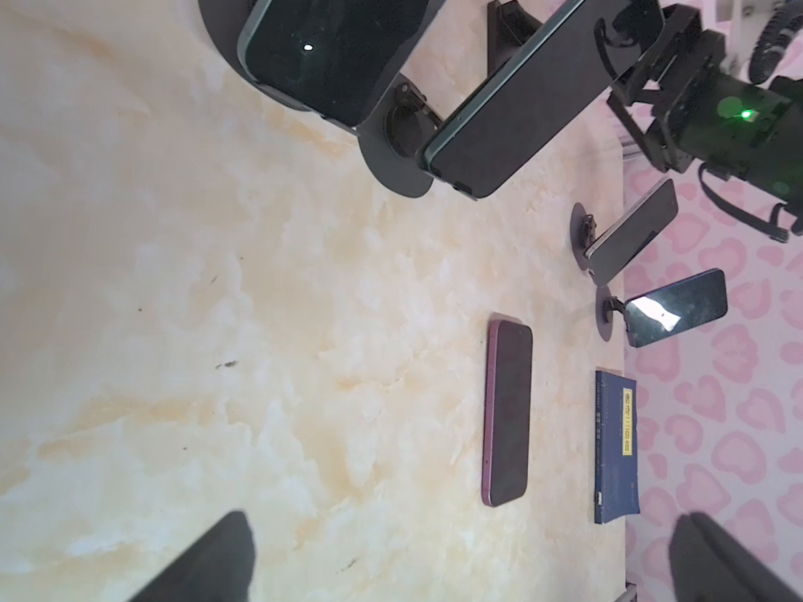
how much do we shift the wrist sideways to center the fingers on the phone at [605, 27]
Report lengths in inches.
Right 3.1 in
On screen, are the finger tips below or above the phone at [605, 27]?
Below
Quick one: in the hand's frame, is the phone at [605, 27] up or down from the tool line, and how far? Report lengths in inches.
Up 3.7 in
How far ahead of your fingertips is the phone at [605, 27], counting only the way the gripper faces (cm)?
20.5 cm
